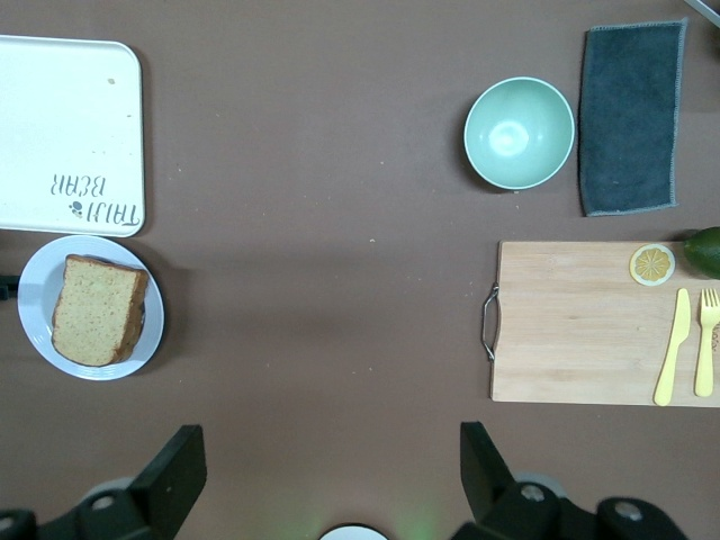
the point at [205, 249] range from camera ... 63.8 cm
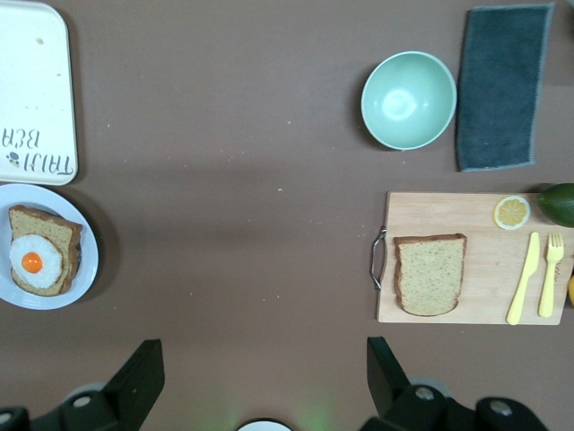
the point at [245, 61] range from camera ... 52.4 cm
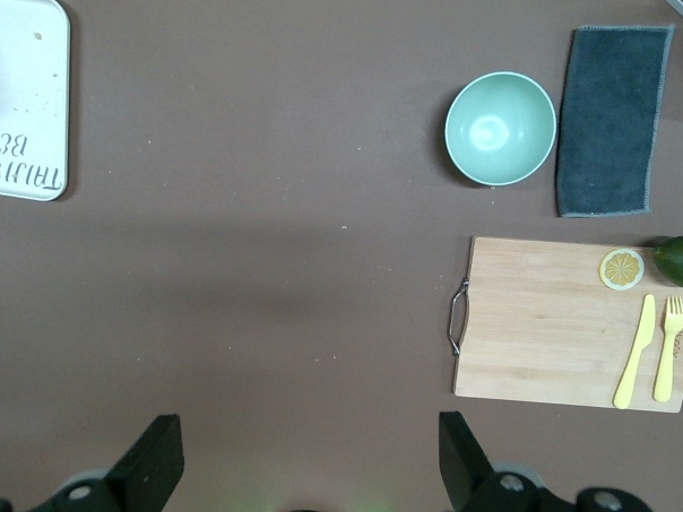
the point at [572, 86] range from camera ... 55.9 cm
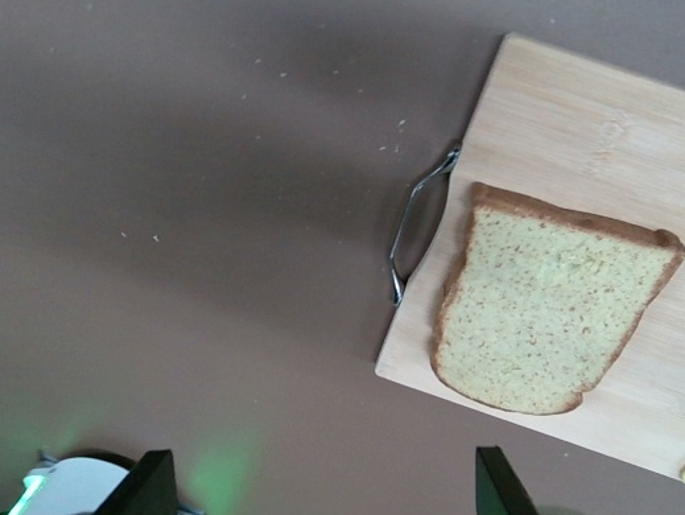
the point at [94, 440] range from camera ... 50.7 cm
